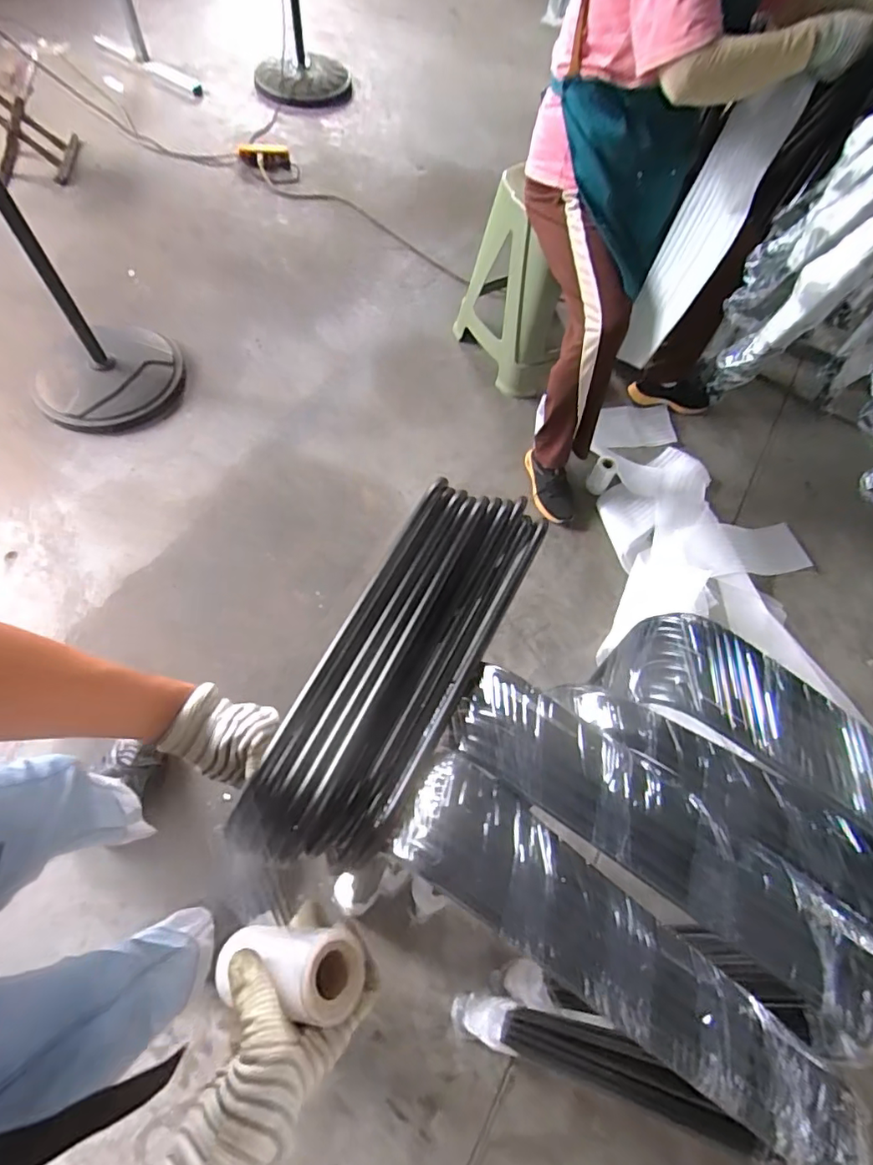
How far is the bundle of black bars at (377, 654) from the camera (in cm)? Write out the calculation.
Endpoints: (486, 497), (291, 858)
Real span ≈ 31.3 cm
Apparent span = √((486 − 291)² + (858 − 497)²) = 410 px
Focal length ≈ 540 px
Depth = focal length × real span ÷ apparent span = 540 × 31.3 ÷ 410 = 41.2 cm
